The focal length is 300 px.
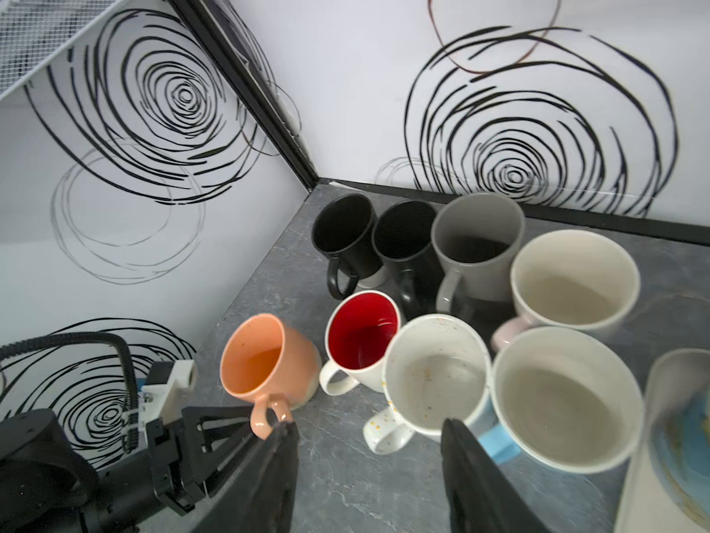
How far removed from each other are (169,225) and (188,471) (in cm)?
37.5

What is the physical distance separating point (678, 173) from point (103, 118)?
699mm

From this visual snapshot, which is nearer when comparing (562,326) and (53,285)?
(562,326)

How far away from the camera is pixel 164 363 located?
369mm

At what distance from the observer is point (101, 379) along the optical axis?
50.2 centimetres

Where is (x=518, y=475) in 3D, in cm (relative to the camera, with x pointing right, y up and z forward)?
(14.2, -16.9, 25.1)

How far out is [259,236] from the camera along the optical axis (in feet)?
2.102

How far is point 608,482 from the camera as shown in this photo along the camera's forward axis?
224mm

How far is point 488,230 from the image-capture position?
289mm

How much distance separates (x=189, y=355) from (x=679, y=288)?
0.719 m

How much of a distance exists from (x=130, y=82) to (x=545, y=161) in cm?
57.7

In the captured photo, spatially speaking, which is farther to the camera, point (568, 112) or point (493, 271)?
point (568, 112)

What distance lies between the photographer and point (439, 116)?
1.308ft

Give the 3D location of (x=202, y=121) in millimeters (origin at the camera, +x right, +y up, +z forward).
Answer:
(-257, 231, 518)

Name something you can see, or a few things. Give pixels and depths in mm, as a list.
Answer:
- handle [261, 419]: 309 mm
- red mug [357, 332]: 355 mm

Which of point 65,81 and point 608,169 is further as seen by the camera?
point 65,81

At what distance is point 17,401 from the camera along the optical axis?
437 mm

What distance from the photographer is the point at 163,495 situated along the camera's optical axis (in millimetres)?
270
